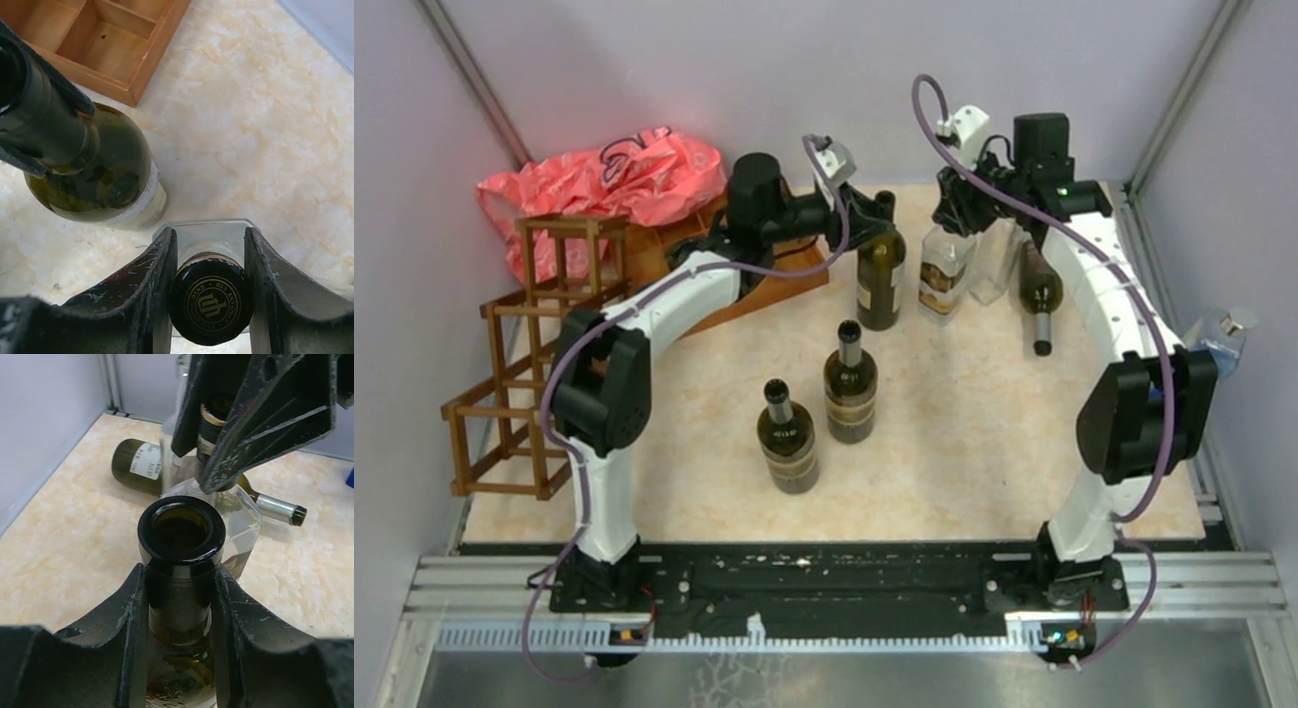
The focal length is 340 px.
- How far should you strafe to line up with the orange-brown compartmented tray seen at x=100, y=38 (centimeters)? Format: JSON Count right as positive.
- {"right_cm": -14.7}
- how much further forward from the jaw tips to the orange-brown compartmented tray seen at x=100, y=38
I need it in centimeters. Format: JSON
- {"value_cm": 32.5}
